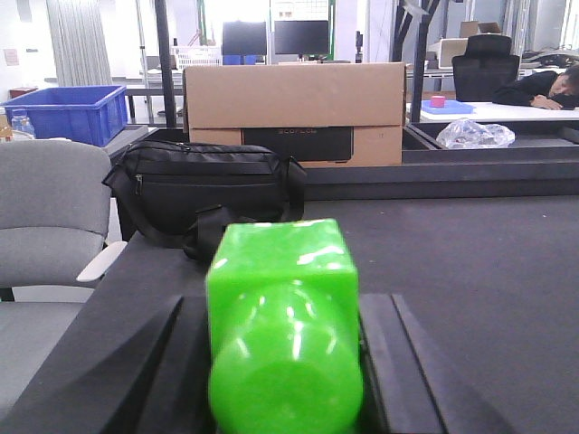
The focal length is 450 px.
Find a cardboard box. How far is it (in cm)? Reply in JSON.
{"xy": [294, 108], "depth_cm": 91.2}
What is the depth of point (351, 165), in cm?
94.7
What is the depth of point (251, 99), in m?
0.906
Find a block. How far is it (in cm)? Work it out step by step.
Position in the image: (281, 272)
Opposite edges: (209, 329), (359, 325)
Apparent size = sqrt((359 - 209)^2 + (329 - 325)^2) = 150 px
Real size: about 2.9 cm
Depth = focal length * real size / apparent size = 450 * 2.9 / 150 = 8.7 cm
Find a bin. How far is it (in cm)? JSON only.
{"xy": [63, 112], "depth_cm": 139.0}
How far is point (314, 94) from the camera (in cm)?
90.5
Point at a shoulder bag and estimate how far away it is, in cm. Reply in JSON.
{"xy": [204, 193], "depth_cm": 78.7}
